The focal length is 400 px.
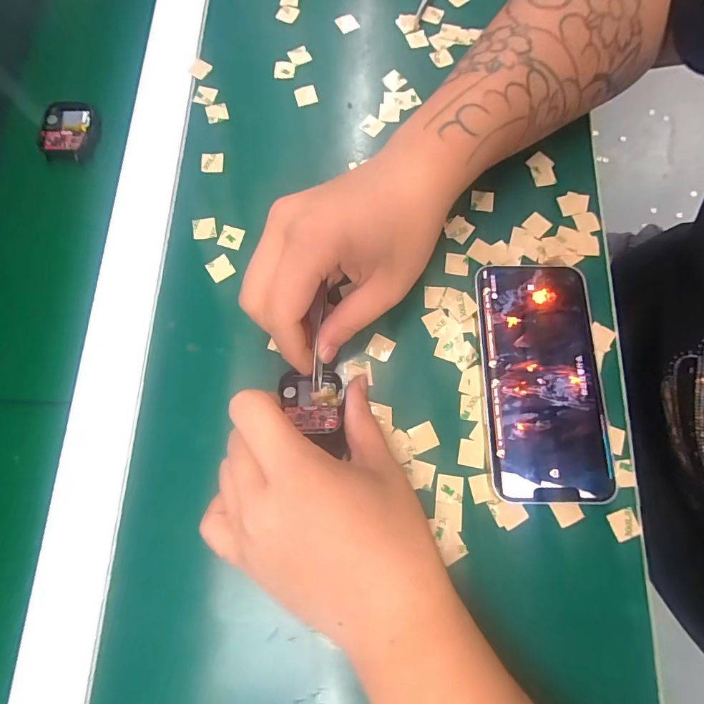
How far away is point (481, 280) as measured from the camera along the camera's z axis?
0.848ft

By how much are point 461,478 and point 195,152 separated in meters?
0.287

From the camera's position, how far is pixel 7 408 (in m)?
1.007

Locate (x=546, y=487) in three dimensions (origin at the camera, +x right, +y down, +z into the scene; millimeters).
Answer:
(109, 76, 225)

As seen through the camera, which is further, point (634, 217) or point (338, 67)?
point (634, 217)

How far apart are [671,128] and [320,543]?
1427mm

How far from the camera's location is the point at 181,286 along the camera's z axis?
26.1 cm

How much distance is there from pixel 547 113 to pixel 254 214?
19.6cm

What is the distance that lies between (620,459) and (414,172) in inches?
8.05

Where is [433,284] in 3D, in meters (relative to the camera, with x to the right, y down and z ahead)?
(0.054, -0.045, 0.265)

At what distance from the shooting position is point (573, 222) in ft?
0.905

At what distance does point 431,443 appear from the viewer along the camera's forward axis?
0.784 ft

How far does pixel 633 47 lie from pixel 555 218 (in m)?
0.102

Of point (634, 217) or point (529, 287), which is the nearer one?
point (529, 287)

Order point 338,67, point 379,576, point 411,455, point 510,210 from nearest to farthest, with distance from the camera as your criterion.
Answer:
point 379,576 → point 411,455 → point 510,210 → point 338,67

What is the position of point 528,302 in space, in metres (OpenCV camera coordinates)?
(0.112, -0.031, 0.254)

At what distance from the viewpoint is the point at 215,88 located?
0.996ft

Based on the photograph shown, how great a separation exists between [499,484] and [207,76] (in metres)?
0.351

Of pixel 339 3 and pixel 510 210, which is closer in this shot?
pixel 510 210

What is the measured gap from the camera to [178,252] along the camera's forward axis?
0.883 ft

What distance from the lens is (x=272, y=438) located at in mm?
175

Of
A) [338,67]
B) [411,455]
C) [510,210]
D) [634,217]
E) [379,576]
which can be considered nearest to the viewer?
[379,576]

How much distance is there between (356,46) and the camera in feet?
1.029
